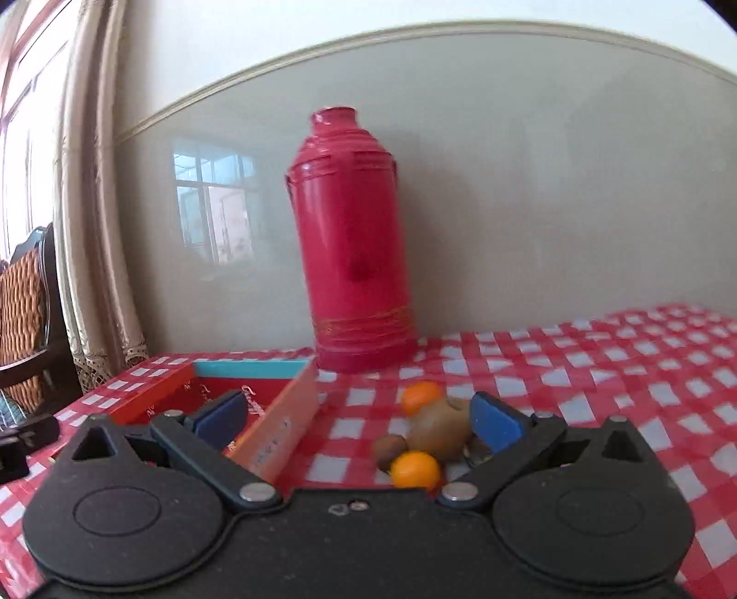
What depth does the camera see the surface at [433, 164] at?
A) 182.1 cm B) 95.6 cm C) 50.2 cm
C
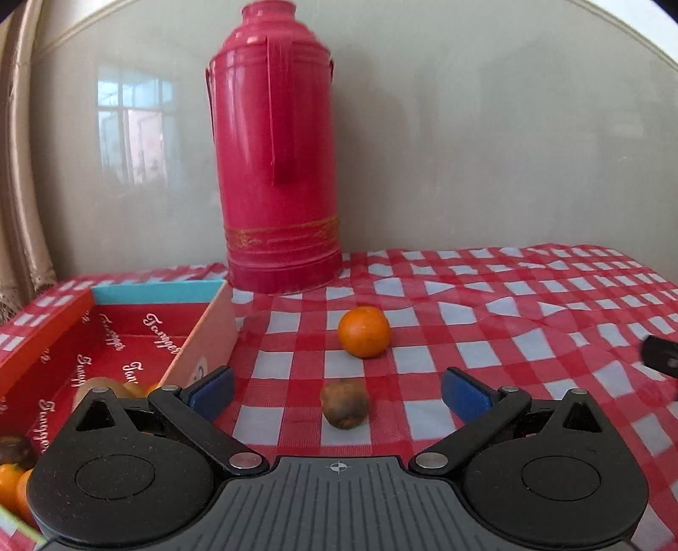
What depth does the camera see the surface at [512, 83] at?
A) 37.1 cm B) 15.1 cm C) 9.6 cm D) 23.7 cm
A
